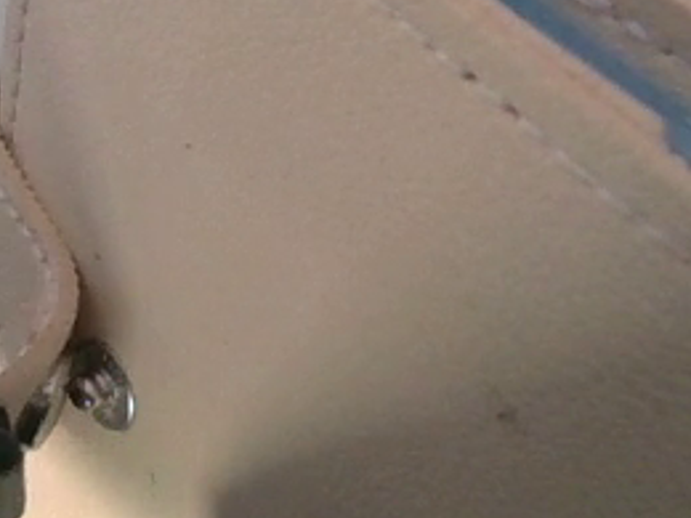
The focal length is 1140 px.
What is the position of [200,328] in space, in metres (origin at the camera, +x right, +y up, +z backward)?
(-0.011, -0.005, -0.086)

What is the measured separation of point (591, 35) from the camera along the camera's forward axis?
0.07 m

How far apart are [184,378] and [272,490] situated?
0.01 meters

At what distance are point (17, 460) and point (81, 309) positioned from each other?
15 millimetres

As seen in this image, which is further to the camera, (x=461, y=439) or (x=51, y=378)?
(x=51, y=378)

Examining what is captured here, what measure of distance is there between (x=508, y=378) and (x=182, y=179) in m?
0.03

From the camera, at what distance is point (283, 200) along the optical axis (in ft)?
0.25

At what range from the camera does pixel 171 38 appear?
0.259ft

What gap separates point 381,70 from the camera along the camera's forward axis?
0.217 ft

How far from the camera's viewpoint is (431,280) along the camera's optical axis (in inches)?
2.68

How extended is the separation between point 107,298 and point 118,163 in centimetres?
1.3

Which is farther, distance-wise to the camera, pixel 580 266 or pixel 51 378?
pixel 51 378

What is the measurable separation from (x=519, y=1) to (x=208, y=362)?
35 mm

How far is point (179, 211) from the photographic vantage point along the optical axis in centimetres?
8.4

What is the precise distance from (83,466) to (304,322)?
0.04 metres

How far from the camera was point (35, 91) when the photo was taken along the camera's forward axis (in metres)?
0.10

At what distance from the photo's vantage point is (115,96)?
3.37 inches

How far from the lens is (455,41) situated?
0.205 feet

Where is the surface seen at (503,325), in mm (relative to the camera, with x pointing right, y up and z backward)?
(9, -4, -65)

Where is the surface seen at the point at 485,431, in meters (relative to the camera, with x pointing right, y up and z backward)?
(0.008, -0.010, -0.069)
